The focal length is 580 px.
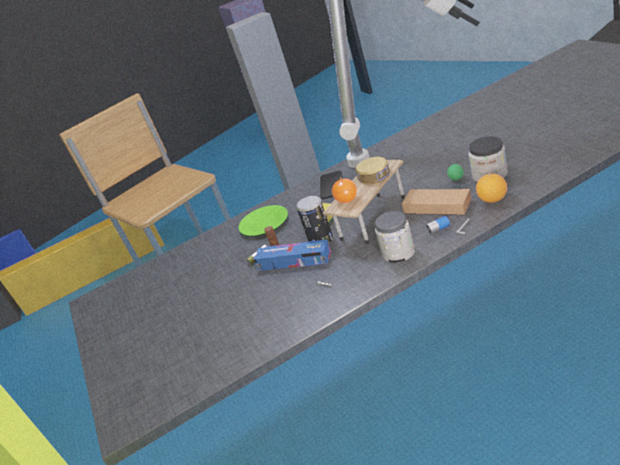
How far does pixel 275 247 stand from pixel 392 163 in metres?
0.381

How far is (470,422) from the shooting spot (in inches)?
68.71

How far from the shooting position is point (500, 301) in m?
2.127

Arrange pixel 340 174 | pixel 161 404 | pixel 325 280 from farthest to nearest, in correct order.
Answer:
pixel 340 174 > pixel 325 280 > pixel 161 404

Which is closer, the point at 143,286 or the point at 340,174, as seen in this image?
the point at 143,286

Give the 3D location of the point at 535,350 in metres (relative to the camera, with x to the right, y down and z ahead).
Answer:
(0.744, 0.389, 1.895)

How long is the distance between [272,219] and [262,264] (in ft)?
0.778

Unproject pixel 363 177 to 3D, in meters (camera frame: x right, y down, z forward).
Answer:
(0.136, -0.138, 1.452)

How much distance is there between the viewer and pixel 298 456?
1826 mm

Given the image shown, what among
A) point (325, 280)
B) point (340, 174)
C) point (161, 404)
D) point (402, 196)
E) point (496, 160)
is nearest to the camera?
point (161, 404)

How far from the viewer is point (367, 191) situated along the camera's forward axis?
143.2 cm

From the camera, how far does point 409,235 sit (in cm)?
130.6

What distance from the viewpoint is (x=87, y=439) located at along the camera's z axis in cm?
216.1

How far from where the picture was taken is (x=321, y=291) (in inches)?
52.30

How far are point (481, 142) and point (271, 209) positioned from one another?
0.617 m

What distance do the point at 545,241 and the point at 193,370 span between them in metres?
1.649

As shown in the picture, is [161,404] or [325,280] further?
[325,280]

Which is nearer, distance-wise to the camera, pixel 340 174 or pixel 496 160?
pixel 496 160

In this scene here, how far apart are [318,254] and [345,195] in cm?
15.7

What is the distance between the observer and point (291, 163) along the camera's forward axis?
116.48 inches

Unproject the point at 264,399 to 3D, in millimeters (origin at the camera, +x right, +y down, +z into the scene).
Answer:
(-163, 599, 2066)

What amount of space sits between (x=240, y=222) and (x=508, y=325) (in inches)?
40.35

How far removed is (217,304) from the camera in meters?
1.402
